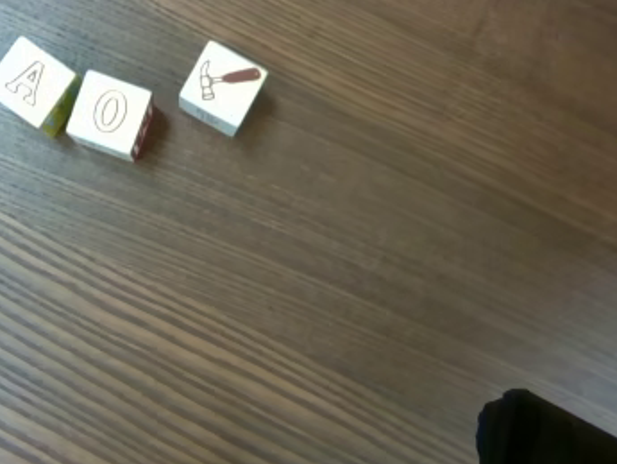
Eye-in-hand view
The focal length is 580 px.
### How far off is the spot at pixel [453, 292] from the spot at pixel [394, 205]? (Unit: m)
The distance is about 0.054 m.

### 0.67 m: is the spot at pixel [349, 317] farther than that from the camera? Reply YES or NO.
NO

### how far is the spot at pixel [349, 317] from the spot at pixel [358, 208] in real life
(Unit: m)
Estimated: 0.055 m.

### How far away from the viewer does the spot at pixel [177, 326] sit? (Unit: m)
It's about 0.280 m away.

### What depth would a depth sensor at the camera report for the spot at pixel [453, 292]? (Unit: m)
Somewhere near 0.310 m.

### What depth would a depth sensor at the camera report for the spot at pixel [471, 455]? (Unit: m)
0.312 m from the camera.

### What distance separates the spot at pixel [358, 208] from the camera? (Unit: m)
About 0.299 m.

